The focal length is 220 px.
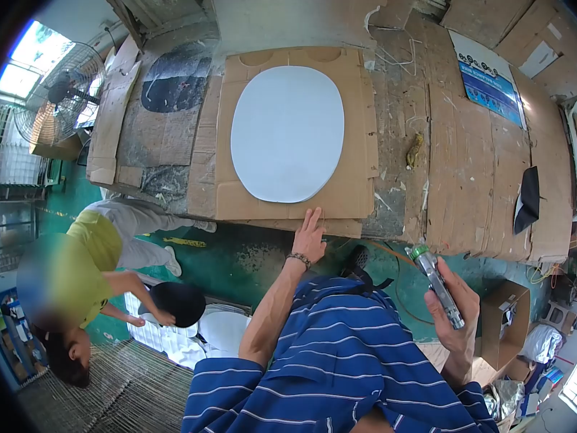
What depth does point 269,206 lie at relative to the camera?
2.229 feet

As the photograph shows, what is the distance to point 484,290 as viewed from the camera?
121.6 cm

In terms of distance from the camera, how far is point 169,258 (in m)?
1.492

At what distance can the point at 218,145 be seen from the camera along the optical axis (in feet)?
2.242

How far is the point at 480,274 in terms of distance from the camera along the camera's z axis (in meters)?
1.241

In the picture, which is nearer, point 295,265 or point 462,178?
point 295,265

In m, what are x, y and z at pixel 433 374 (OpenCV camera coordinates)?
(0.219, 0.246, 0.218)

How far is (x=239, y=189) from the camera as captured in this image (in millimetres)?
685

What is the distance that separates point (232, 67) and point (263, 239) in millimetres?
1068

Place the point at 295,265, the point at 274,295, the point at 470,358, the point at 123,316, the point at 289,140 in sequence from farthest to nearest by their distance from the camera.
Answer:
the point at 123,316 > the point at 289,140 > the point at 295,265 > the point at 274,295 > the point at 470,358

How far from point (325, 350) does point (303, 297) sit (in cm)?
20.0

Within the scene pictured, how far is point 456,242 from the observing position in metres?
0.660

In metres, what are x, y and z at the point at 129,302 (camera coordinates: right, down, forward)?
(-1.436, 0.729, 1.471)

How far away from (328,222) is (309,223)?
78mm

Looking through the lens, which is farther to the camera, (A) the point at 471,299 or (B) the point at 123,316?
(B) the point at 123,316

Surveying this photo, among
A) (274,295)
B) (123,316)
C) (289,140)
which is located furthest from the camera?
(123,316)

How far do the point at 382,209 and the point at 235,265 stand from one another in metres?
1.132

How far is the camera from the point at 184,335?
55.68 inches

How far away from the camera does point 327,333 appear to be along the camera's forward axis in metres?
0.365

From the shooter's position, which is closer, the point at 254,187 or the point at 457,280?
the point at 457,280

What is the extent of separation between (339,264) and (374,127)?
0.948 m

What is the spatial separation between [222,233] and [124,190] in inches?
31.09

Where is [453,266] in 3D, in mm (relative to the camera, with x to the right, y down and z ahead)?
(1281, 387, 1333)
